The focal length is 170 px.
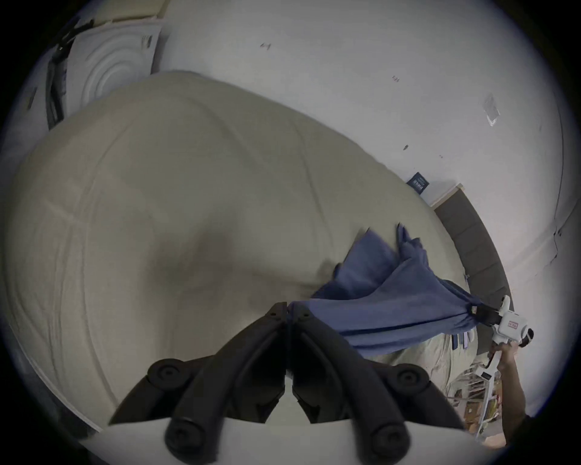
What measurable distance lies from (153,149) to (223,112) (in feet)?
0.83

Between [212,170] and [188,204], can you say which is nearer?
[188,204]

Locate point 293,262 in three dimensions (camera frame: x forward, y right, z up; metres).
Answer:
(0.227, 0.003, -0.039)

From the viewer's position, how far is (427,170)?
2.977ft

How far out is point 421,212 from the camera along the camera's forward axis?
752mm

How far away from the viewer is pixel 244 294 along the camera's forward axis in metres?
0.18

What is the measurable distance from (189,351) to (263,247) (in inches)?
5.90

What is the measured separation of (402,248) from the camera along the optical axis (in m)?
0.38

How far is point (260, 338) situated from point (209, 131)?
1.261 ft

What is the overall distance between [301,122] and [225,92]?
13.14 inches

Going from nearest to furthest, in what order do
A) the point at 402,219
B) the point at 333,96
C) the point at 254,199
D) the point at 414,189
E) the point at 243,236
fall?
the point at 243,236 < the point at 254,199 < the point at 402,219 < the point at 333,96 < the point at 414,189

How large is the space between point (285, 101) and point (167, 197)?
85.1 centimetres

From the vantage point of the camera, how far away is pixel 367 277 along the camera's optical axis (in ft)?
0.90

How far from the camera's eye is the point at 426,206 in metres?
0.92

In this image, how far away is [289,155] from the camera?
0.38 meters

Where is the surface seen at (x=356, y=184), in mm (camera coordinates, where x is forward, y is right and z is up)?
(470, 193, 143)

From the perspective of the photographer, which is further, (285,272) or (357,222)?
(357,222)

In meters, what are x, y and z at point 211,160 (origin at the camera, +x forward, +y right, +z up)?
(0.255, -0.135, 0.123)

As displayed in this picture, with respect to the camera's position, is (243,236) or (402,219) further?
(402,219)

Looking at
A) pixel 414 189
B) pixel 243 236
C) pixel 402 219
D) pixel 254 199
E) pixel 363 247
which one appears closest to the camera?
pixel 243 236

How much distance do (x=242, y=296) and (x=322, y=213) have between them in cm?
20.5

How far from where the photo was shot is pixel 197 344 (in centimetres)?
12.7

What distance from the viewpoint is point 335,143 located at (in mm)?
631
